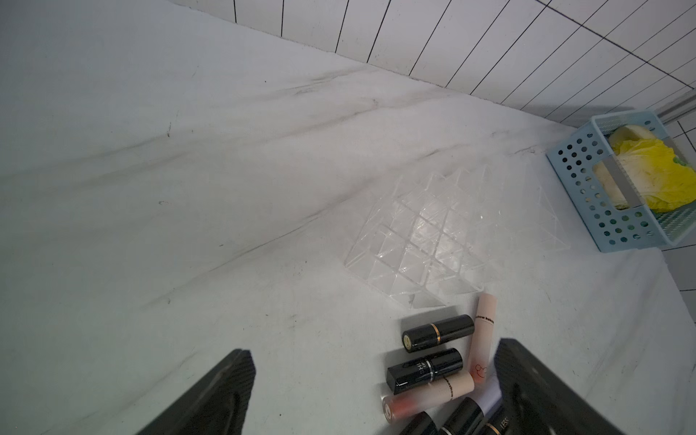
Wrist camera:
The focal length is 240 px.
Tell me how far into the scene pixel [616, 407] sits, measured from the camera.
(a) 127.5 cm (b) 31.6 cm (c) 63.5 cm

b

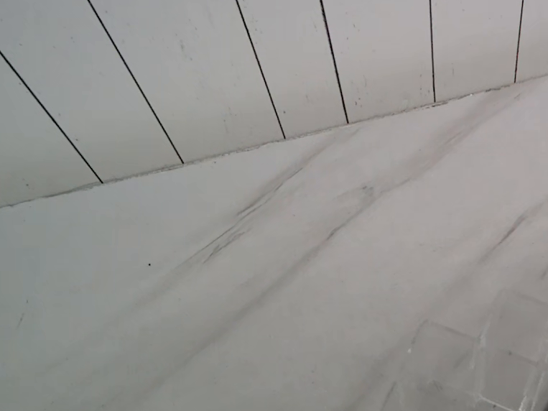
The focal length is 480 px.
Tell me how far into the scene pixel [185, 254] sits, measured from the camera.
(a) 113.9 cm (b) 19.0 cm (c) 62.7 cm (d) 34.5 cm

d

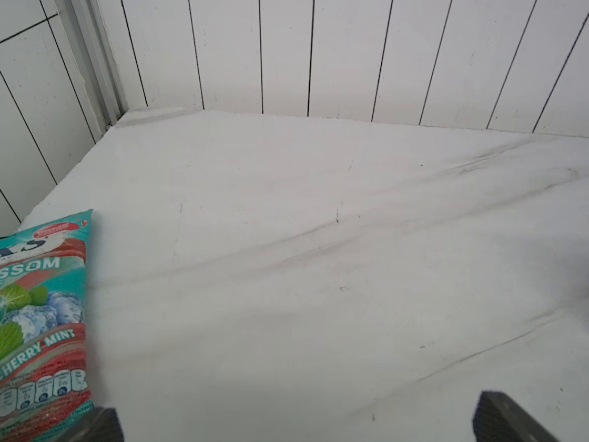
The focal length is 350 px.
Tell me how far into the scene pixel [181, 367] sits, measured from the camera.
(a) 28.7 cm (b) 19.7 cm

b

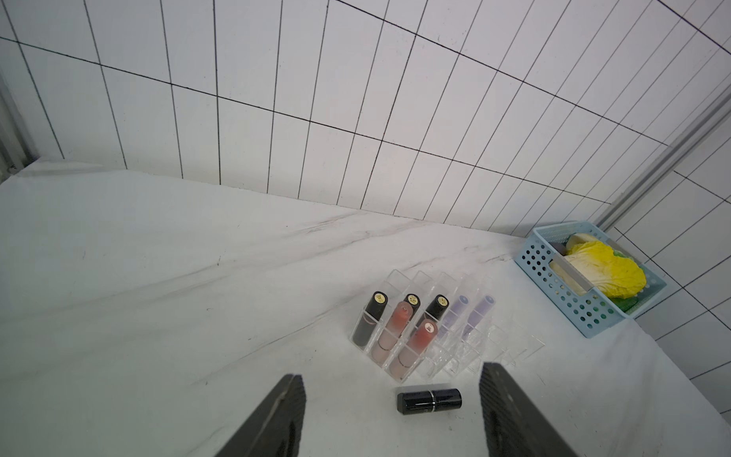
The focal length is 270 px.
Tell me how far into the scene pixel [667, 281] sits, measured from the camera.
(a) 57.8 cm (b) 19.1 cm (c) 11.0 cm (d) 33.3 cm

a

